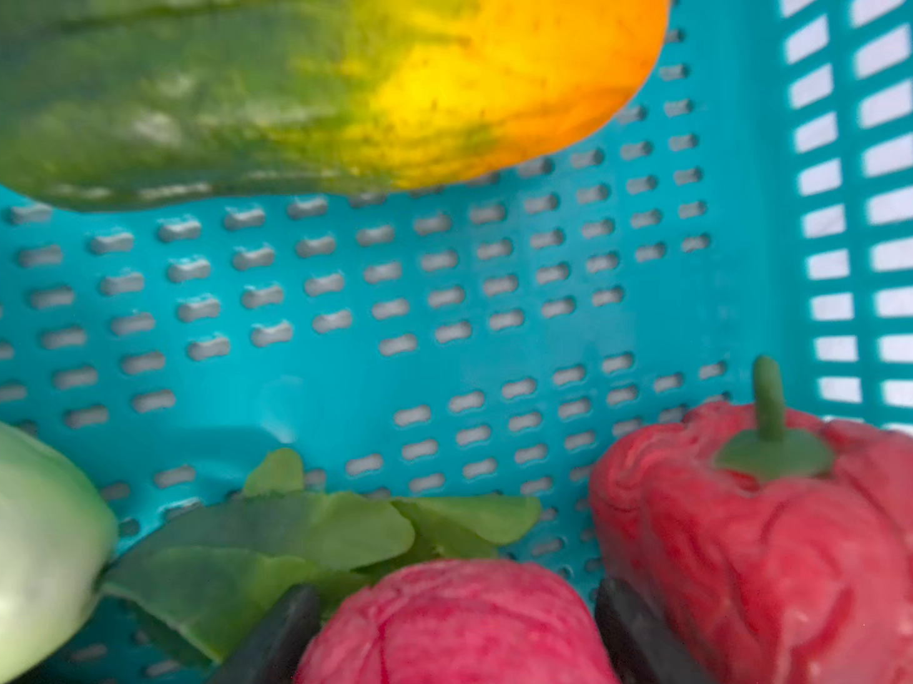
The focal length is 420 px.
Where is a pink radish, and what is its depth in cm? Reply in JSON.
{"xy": [458, 668], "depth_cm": 6.0}
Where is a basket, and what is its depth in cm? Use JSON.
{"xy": [315, 389], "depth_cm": 10.8}
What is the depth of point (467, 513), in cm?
10.8
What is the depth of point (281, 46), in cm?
6.2
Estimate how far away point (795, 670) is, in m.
0.069
